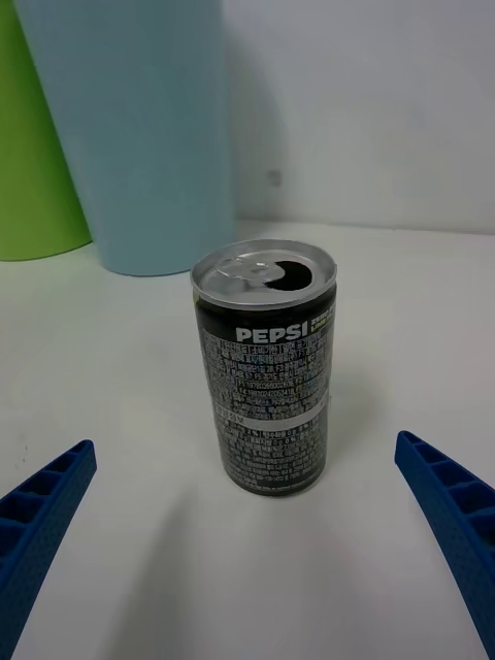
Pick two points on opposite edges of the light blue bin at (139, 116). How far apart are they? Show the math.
Real size ≈ 13.8 cm
Edge pixels: (60, 139), (226, 129)
Size in pixels = √((226 - 60)² + (139 - 129)²) = 166 px
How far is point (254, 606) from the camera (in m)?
0.146
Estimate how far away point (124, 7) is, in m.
0.262
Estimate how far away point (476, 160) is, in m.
0.370
